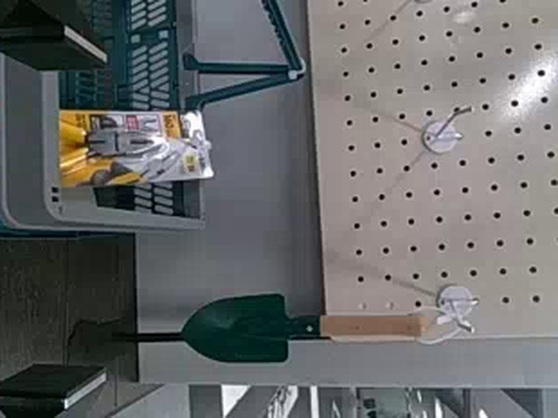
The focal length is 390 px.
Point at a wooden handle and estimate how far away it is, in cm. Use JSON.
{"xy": [337, 327], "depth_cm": 33.5}
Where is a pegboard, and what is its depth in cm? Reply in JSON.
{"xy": [530, 217], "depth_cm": 39.4}
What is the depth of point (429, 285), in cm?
40.7
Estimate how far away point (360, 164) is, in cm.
43.1
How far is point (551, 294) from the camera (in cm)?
38.5
